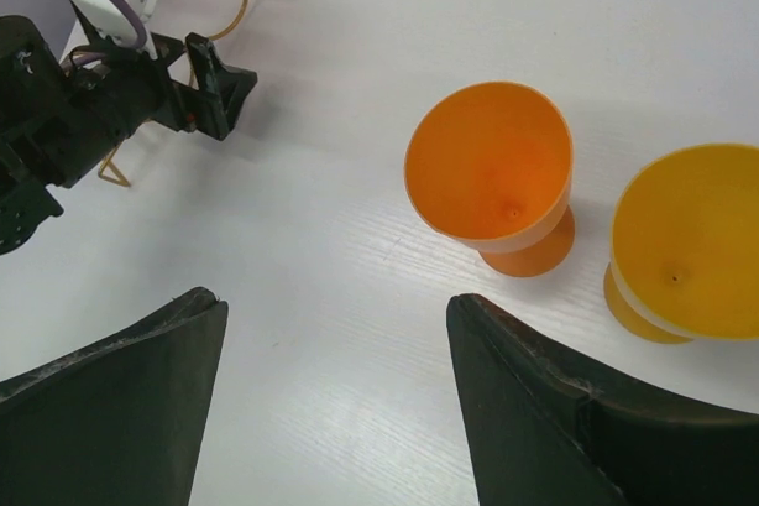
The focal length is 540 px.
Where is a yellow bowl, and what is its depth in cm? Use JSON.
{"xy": [727, 271], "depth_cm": 28.0}
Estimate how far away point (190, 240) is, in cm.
54.3
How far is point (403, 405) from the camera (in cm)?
42.4
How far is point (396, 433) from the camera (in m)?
0.422
